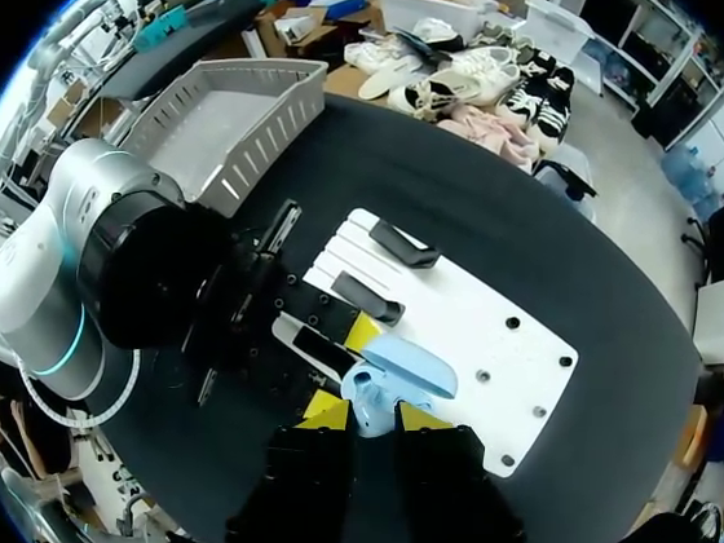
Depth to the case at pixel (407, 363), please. 10.8 centimeters
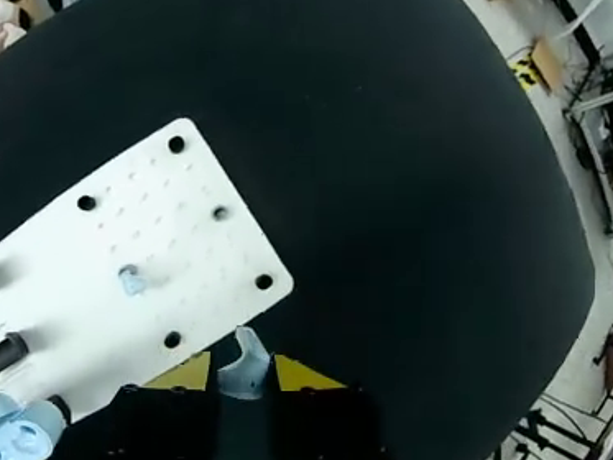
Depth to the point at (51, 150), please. 21.7 centimeters
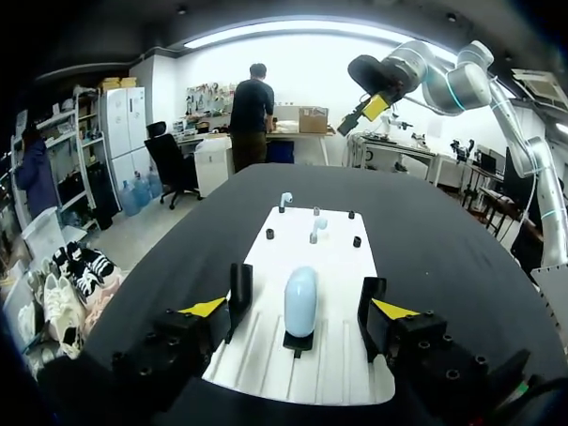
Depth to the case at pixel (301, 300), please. 12.0 centimeters
